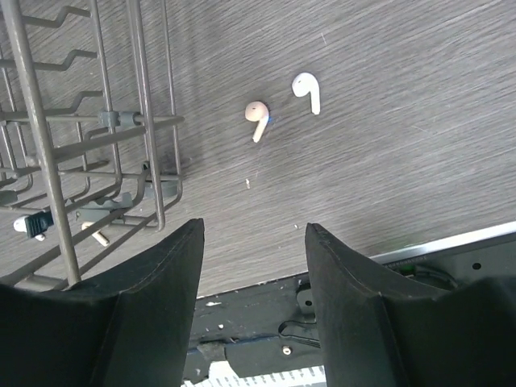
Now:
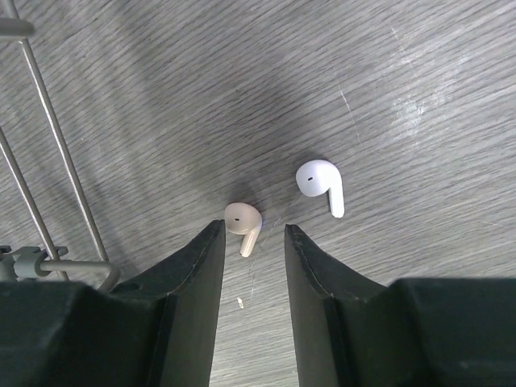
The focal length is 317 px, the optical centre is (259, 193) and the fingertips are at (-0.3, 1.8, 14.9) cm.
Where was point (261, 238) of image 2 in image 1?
[266, 131]
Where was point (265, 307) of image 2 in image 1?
[264, 188]
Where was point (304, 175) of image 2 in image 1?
[296, 81]
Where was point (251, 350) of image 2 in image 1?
[251, 226]
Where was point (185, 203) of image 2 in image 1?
[222, 103]
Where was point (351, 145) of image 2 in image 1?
[326, 67]
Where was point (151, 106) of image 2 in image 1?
[210, 37]
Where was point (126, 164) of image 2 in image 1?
[189, 74]
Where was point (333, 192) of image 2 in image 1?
[312, 96]
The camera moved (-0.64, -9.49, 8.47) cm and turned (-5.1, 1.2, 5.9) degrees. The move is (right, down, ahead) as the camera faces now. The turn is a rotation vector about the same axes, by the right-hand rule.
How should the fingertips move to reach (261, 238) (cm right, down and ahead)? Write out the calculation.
Match in image 1: (266, 131)
Lens distortion: small
With the camera's turn undone = (266, 131) rotated by (5.1, -1.2, -5.9) degrees = (251, 101)
Shift in y = 101 - 238 = -137 px
Pixels from centre = 101 - 193 = -92 px
Depth = (focal length · move down - pixels from centre · move ahead) / shift = (317 · (-9.49) - (-92) · 8.47) / (-137) = (-3008.33 - (-779.24)) / (-137) = -2229.09 / (-137) = 16.3 cm
Right of the camera = (x - centre x) · depth / focal length = (261 - 259) · 16.3 / 317 = 0.1 cm
Down from the camera = (y - centre y) · depth / focal length = (238 - 193) · 16.3 / 317 = 2.3 cm
Offset = (right, down, depth) - fingertips = (0.1, 2.3, 16.3) - (-0.3, 1.8, 14.9) = (0.4, 0.5, 1.4) cm
Between the fingers? maybe
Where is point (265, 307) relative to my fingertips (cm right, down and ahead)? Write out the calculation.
Match in image 1: (264, 188)
Lens distortion: small
With the camera's turn undone = (264, 188) rotated by (5.1, -1.2, -5.9) degrees = (255, 160)
Shift in y = 160 - 307 = -147 px
Pixels from centre = 160 - 193 = -33 px
Depth = (focal length · move down - pixels from centre · move ahead) / shift = (317 · (-9.49) - (-33) · 8.47) / (-147) = (-3008.33 - (-279.51)) / (-147) = -2728.82 / (-147) = 18.6 cm
Right of the camera = (x - centre x) · depth / focal length = (265 - 259) · 18.6 / 317 = 0.4 cm
Down from the camera = (y - centre y) · depth / focal length = (307 - 193) · 18.6 / 317 = 6.7 cm
Offset = (right, down, depth) - fingertips = (0.4, 6.7, 18.6) - (-0.3, 1.8, 14.9) = (0.7, 4.9, 3.7) cm
Between the fingers? no
